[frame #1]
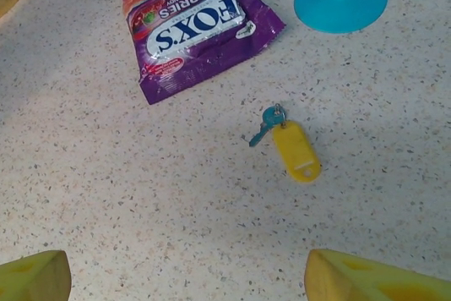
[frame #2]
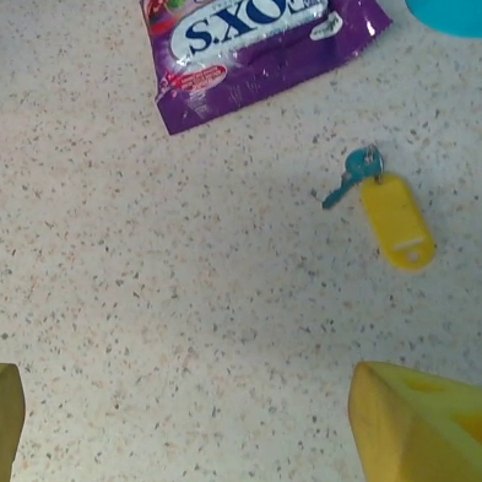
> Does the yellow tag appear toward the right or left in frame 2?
right
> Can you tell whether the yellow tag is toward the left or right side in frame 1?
right
